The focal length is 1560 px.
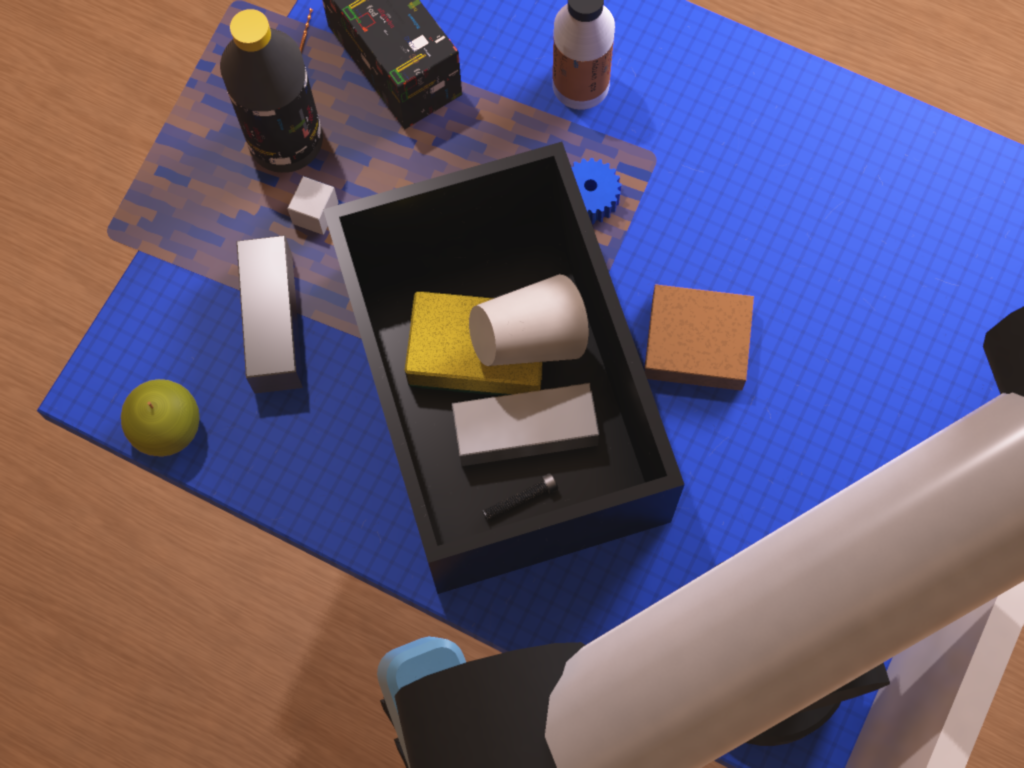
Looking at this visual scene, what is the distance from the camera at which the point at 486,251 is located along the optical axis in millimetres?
1355

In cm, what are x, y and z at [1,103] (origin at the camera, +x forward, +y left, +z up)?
(238.2, 78.1, 42.9)

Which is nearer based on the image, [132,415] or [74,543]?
[132,415]

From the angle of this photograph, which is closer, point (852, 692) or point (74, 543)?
point (852, 692)

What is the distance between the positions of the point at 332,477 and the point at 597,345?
0.818ft

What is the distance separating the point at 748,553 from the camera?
0.707 metres

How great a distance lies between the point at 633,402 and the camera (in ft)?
4.014

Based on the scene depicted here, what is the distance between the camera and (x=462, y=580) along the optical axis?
1.242 metres

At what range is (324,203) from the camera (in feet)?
4.391

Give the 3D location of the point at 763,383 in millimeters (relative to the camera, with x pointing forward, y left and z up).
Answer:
(1317, -213, 0)

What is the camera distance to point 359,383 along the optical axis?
4.334 feet

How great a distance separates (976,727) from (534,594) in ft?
1.408

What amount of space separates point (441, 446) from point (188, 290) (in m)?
0.264

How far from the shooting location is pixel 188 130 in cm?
140.0

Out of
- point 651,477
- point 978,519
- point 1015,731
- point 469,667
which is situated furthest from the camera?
point 1015,731

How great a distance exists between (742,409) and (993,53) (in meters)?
1.319

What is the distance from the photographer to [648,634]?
704 millimetres
